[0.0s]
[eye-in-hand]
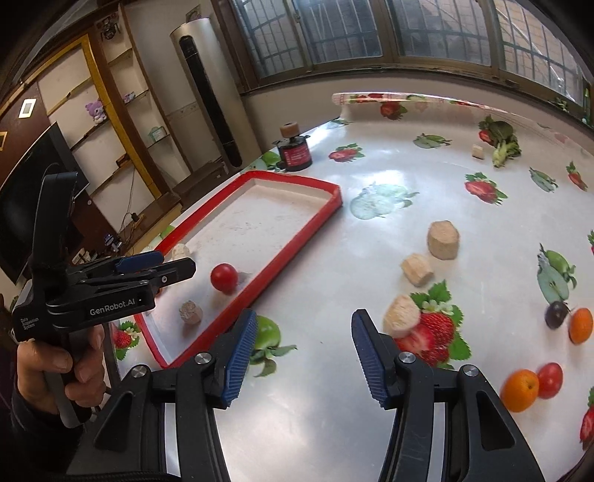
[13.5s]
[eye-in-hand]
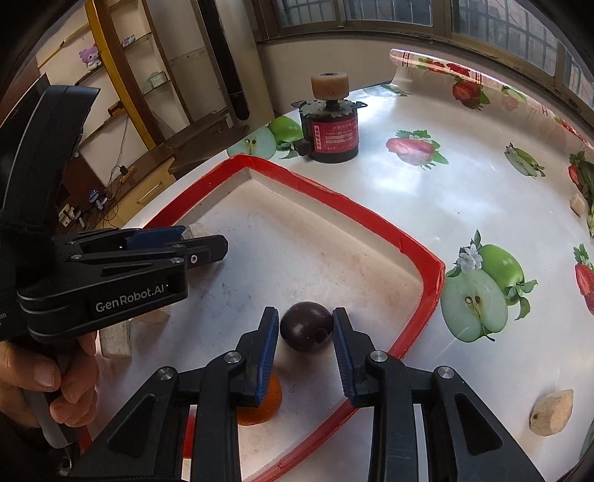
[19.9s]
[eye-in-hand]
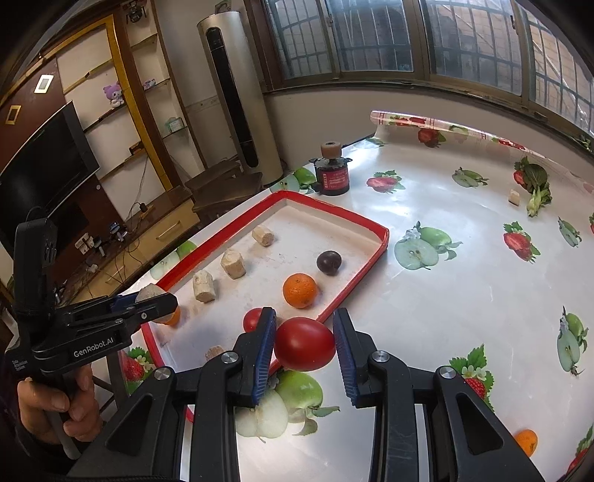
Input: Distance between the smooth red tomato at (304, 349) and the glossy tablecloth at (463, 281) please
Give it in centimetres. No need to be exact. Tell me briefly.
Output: approx 22 cm
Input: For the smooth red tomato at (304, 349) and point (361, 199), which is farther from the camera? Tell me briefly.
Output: The more distant is point (361, 199).
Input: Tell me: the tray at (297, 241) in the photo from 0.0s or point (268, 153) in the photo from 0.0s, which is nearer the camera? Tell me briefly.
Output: It's the tray at (297, 241) in the photo from 0.0s.
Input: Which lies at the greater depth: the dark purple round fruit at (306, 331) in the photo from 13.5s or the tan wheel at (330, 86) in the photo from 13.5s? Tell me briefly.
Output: The tan wheel sits farther back.
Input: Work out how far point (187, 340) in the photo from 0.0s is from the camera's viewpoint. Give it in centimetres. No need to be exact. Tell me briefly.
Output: 22 cm or so.
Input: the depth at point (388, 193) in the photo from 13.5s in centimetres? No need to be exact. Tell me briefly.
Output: Close to 19 cm.
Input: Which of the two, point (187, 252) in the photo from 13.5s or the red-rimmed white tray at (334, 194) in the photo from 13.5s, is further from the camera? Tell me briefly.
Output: The red-rimmed white tray at (334, 194) in the photo from 13.5s lies farther out.
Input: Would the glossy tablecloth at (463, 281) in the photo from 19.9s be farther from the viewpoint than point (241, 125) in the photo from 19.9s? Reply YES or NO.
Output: NO
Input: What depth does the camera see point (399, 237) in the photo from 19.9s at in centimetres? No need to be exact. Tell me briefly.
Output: Its depth is about 29 cm.
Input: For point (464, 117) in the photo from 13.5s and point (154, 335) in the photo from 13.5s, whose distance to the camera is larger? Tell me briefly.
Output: Probably point (464, 117) in the photo from 13.5s.
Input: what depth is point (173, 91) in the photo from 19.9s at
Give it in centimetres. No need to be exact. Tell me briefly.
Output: About 126 cm.
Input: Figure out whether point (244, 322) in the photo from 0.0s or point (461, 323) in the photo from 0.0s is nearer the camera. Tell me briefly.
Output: Pretty sure it's point (244, 322) in the photo from 0.0s.
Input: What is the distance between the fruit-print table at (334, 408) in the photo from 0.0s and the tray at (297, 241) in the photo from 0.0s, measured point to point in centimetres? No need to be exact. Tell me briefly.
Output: roughly 17 cm
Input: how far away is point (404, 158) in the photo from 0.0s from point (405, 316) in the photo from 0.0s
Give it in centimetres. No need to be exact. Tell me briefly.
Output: That's roughly 32 cm.
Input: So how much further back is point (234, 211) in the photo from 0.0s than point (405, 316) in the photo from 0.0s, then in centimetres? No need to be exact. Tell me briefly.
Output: Approximately 21 cm.
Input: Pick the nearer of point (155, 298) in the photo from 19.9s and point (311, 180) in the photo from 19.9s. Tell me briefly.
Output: Point (155, 298) in the photo from 19.9s, by the look of it.
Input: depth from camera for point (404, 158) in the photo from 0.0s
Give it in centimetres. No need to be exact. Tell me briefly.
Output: Estimated at 36 cm.
